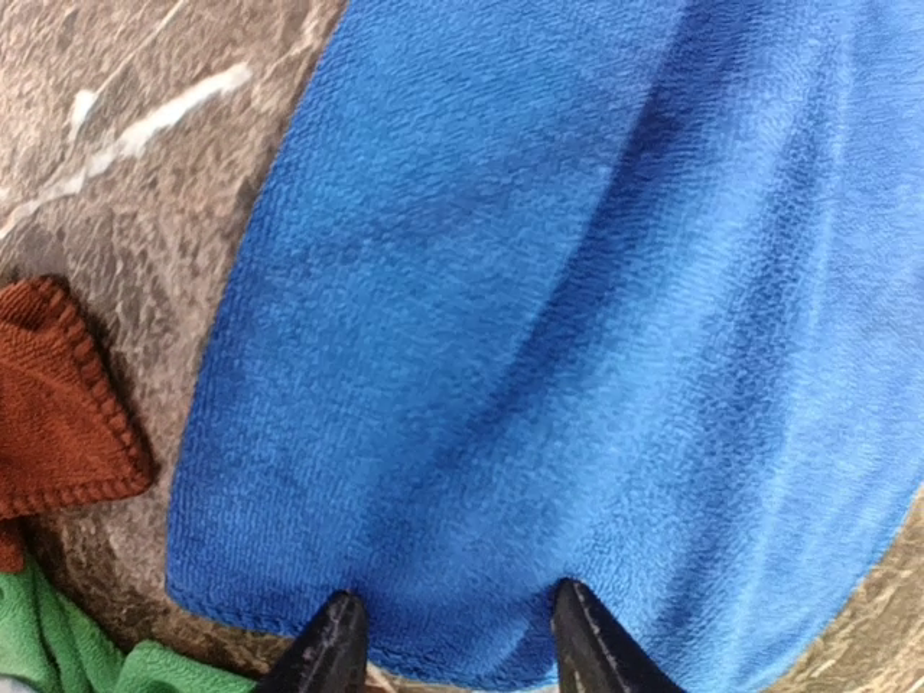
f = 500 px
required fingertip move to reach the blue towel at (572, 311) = Right by 1.7 centimeters, up by 6.1 centimeters, forward by 1.1 centimeters.
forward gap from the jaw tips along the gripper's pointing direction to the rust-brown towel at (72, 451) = 0.9 centimeters.
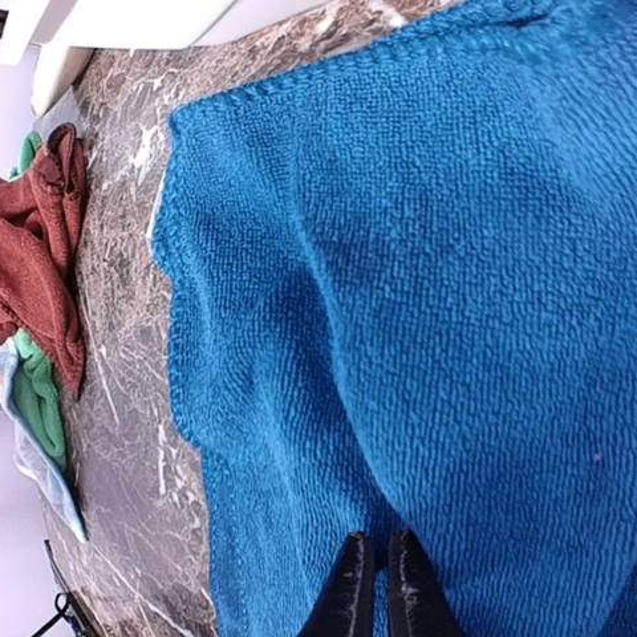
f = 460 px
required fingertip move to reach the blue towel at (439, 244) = Right by 1.1 centimeters, up by 6.3 centimeters, forward by 2.3 centimeters.
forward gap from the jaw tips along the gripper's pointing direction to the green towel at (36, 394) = 18.5 centimeters.
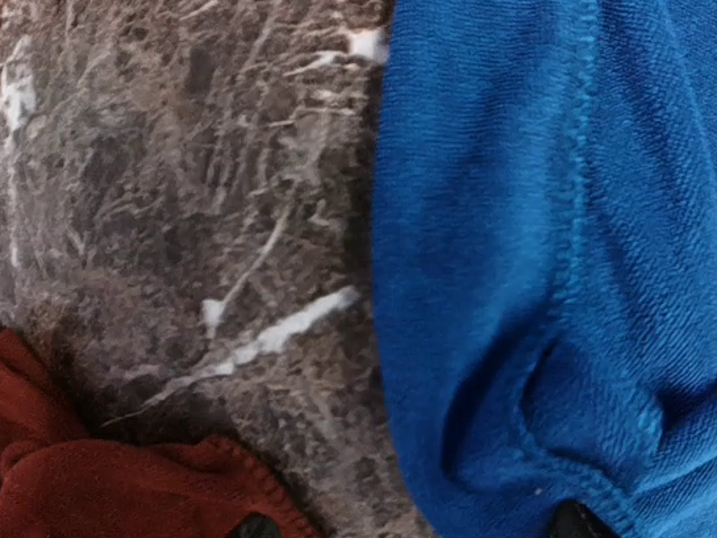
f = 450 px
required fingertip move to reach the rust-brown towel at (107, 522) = Left by 10.3 centimeters, down by 3.0 centimeters, forward by 1.1 centimeters.
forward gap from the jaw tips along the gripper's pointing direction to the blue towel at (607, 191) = 2.9 centimeters.
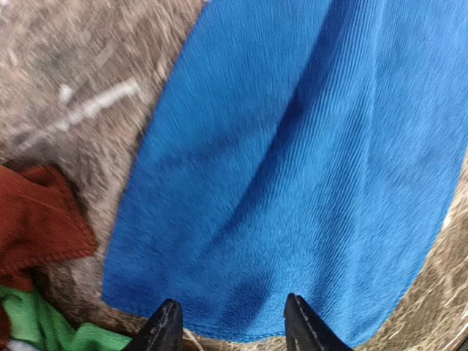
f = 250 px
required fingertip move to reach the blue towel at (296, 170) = Right by 2.6 centimeters, up by 4.9 centimeters, forward by 3.0 centimeters.
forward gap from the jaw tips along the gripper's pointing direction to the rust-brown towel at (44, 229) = 2.4 centimeters.
